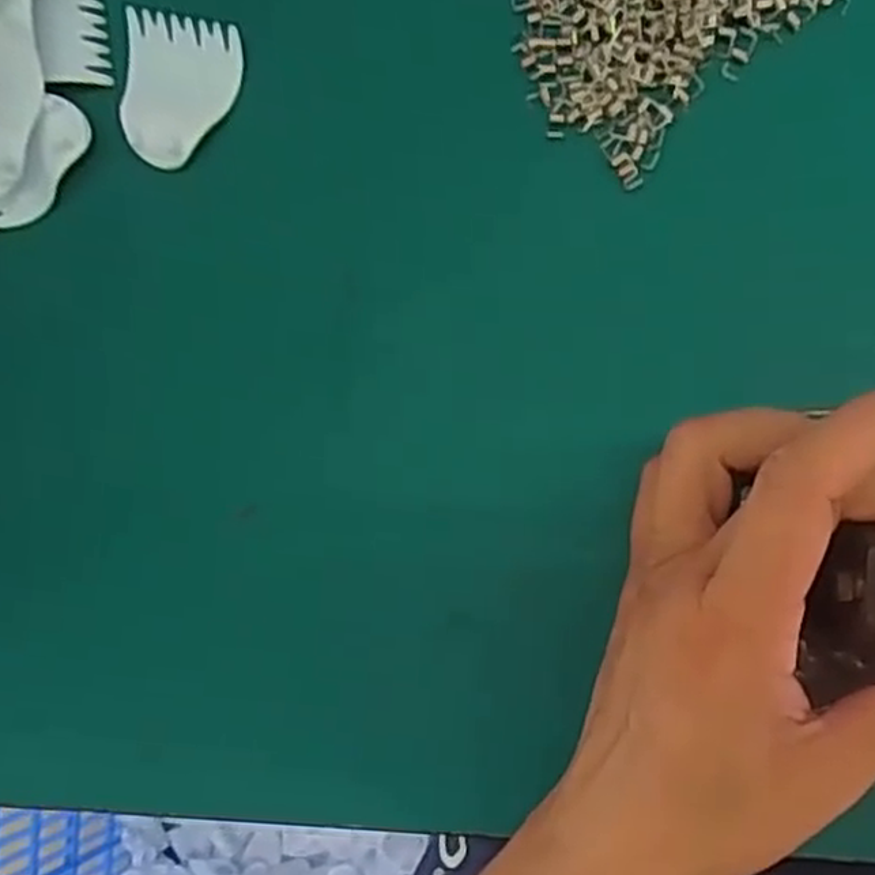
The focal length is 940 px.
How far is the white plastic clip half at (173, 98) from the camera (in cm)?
30.8
